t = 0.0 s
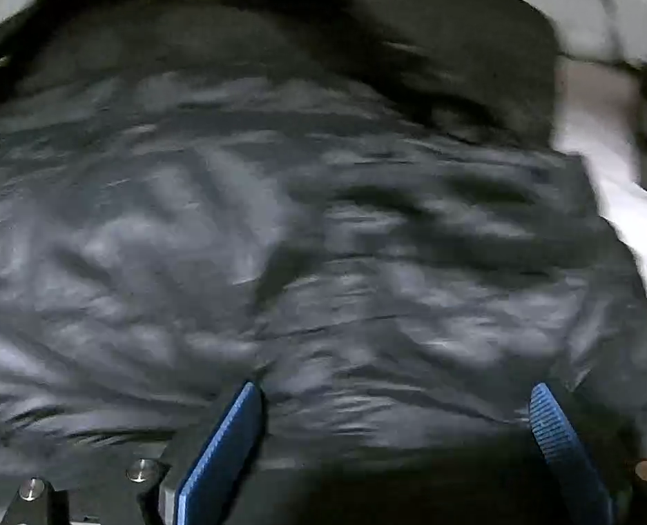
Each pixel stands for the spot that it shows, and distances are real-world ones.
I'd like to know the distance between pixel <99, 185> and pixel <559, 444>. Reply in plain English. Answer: The distance from pixel <99, 185> to pixel <559, 444> is 0.201 m.
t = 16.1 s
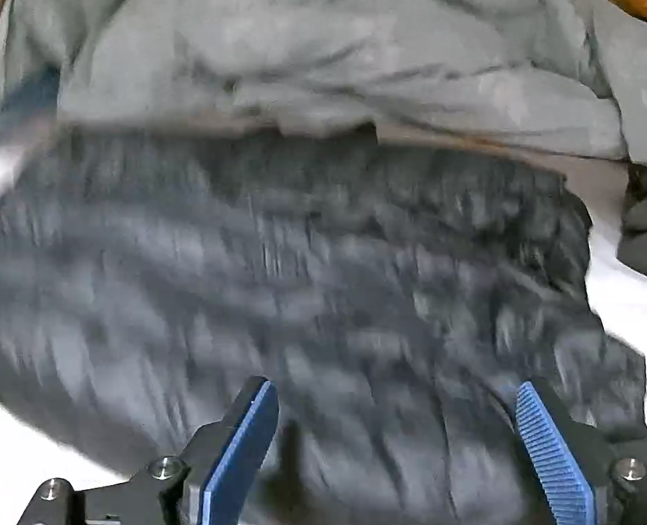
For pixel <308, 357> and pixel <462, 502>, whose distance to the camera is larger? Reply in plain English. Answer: Between pixel <462, 502> and pixel <308, 357>, the one that lies farther from the camera is pixel <308, 357>.
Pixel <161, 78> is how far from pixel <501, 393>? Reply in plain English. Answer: Measured in 3D, the distance from pixel <501, 393> to pixel <161, 78> is 0.625 m.
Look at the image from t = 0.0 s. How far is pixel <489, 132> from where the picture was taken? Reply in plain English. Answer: Pixel <489, 132> is at a depth of 0.199 m.
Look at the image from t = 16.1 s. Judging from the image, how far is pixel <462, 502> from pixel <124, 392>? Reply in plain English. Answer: The actual distance between pixel <462, 502> and pixel <124, 392> is close to 0.137 m.
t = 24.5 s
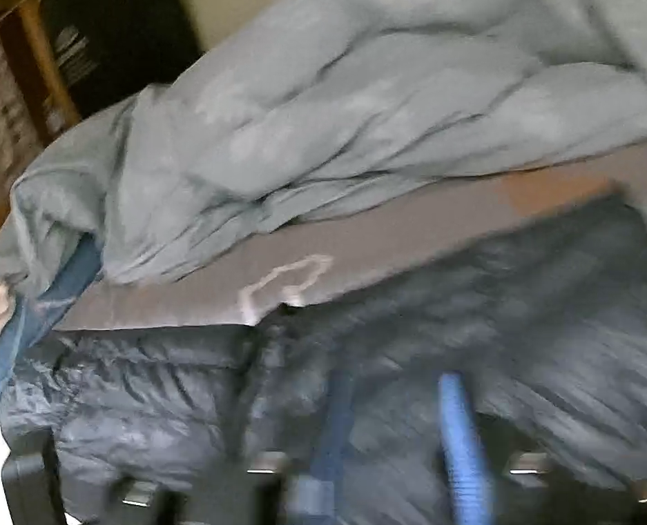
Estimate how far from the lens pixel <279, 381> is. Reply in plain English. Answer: Pixel <279, 381> appears at a camera distance of 0.277 m.
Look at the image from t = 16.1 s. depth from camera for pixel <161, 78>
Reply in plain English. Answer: Relative to the camera, pixel <161, 78> sits at a depth of 0.572 m.
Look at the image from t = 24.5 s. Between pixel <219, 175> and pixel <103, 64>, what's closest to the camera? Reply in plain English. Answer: The nearer to the camera, of pixel <219, 175> and pixel <103, 64>, is pixel <219, 175>.
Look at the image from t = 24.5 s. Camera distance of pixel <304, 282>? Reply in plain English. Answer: Along the camera's viewing axis, pixel <304, 282> is 0.485 m out.
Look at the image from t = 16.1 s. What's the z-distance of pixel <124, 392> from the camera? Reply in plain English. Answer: The range from the camera to pixel <124, 392> is 0.157 m.
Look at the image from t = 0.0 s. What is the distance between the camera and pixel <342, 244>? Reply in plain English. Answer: The depth at pixel <342, 244> is 0.143 m.
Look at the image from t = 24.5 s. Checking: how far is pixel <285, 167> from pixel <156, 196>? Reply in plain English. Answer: Taking depth into account, pixel <285, 167> and pixel <156, 196> are 0.276 m apart.
